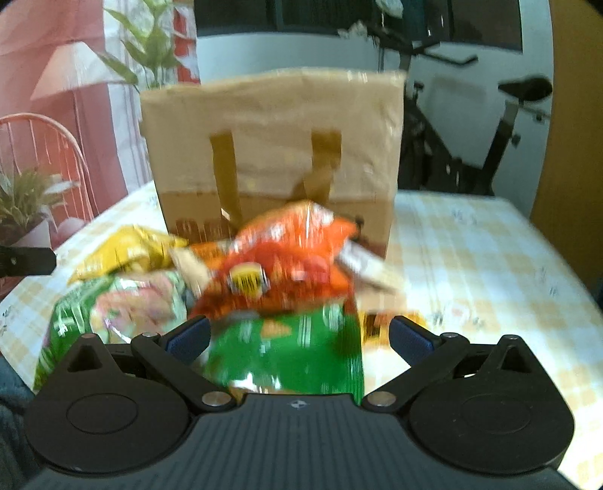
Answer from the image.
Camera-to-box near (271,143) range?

0.270 m

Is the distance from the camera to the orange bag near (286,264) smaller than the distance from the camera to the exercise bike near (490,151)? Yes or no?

Yes

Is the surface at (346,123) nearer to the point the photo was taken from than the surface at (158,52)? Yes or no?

Yes

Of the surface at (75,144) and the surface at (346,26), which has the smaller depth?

The surface at (75,144)

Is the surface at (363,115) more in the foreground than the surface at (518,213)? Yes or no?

Yes

